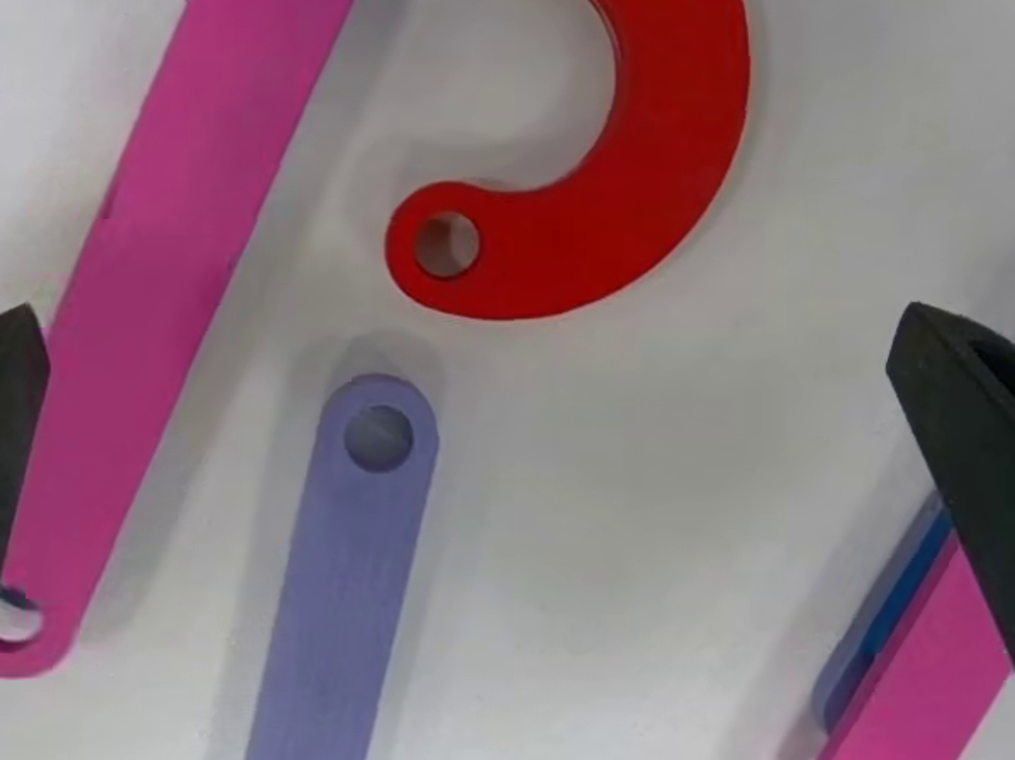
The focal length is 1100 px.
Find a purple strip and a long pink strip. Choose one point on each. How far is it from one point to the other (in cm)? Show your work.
Purple strip: pixel (333, 642), depth: about 16.5 cm
Long pink strip: pixel (194, 211), depth: about 14.7 cm
Difference in the image plane: about 6.4 cm
Depth difference = 16.5 - 14.7 = 1.8 cm
Distance = sqrt(difference in the image plane^2 + depth difference^2) = sqrt(6.4^2 + 1.8^2) = 6.6 cm
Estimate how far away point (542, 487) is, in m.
0.171
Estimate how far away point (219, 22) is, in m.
0.143
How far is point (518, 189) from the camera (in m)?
0.162
